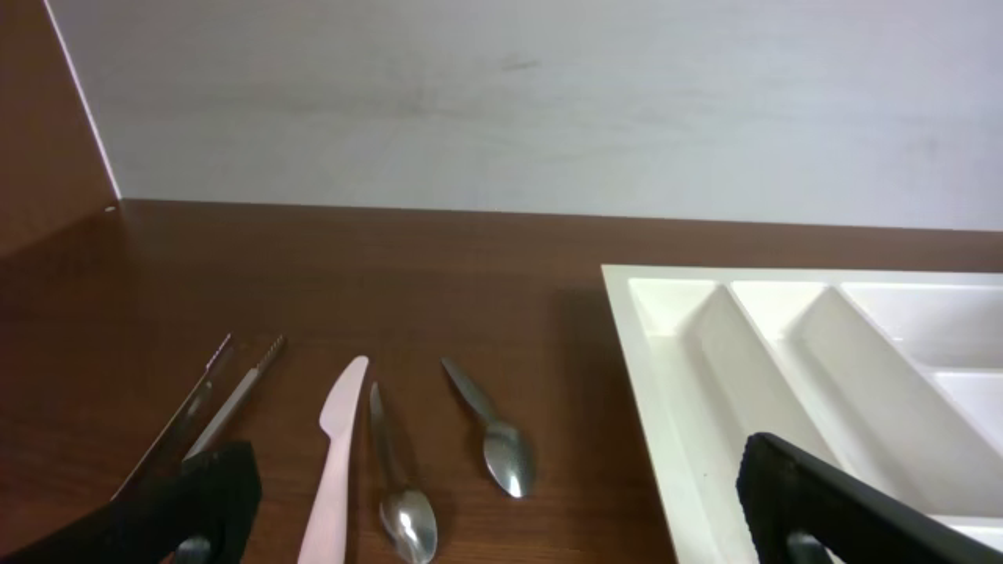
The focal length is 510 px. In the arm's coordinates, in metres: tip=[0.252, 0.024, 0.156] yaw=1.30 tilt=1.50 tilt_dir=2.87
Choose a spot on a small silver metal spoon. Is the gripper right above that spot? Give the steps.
Small silver metal spoon: at (506, 447)
Going straight down, the gripper lands: below the picture
Offset right in the picture ~ 0.004 m
Offset up in the picture ~ 0.136 m
Picture right, in the arm's axes = (cos(yaw), sin(yaw)) = (cos(1.30), sin(1.30)) = (0.267, 0.964)
Picture up, in the arm's axes = (-sin(yaw), cos(yaw)) = (-0.964, 0.267)
Move = offset right * picture right + offset up * picture up = 0.004 * (0.267, 0.964) + 0.136 * (-0.964, 0.267) = (-0.130, 0.040) m
Goal = tip + move = (0.252, 0.024) + (-0.130, 0.040) = (0.122, 0.064) m
Length of the move = sqrt((-0.130)**2 + 0.040**2) = 0.136 m
Lined up (within 0.02 m)? 0.136 >= 0.02, so no
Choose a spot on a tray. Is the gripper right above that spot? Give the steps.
Tray: at (840, 359)
Going straight down, the gripper lands: below the picture
Offset right in the picture ~ 0.245 m
Offset up in the picture ~ 0.222 m
Picture right, in the arm's axes = (cos(yaw), sin(yaw)) = (cos(1.30), sin(1.30)) = (0.267, 0.964)
Picture up, in the arm's axes = (-sin(yaw), cos(yaw)) = (-0.964, 0.267)
Move = offset right * picture right + offset up * picture up = 0.245 * (0.267, 0.964) + 0.222 * (-0.964, 0.267) = (-0.149, 0.295) m
Goal = tip + move = (0.252, 0.024) + (-0.149, 0.295) = (0.103, 0.319) m
Length of the move = sqrt((-0.149)**2 + 0.295**2) = 0.330 m
Lined up (within 0.02 m)? 0.330 >= 0.02, so no
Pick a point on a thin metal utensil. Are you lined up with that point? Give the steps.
Thin metal utensil: at (168, 441)
Going straight down, the gripper lands: below the picture
Offset right in the picture ~ -0.205 m
Offset up in the picture ~ 0.153 m
Picture right, in the arm's axes = (cos(yaw), sin(yaw)) = (cos(1.30), sin(1.30)) = (0.267, 0.964)
Picture up, in the arm's axes = (-sin(yaw), cos(yaw)) = (-0.964, 0.267)
Move = offset right * picture right + offset up * picture up = -0.205 * (0.267, 0.964) + 0.153 * (-0.964, 0.267) = (-0.202, -0.157) m
Goal = tip + move = (0.252, 0.024) + (-0.202, -0.157) = (0.050, -0.133) m
Length of the move = sqrt((-0.202)**2 + (-0.157)**2) = 0.256 m
Lined up (within 0.02 m)? 0.256 >= 0.02, so no
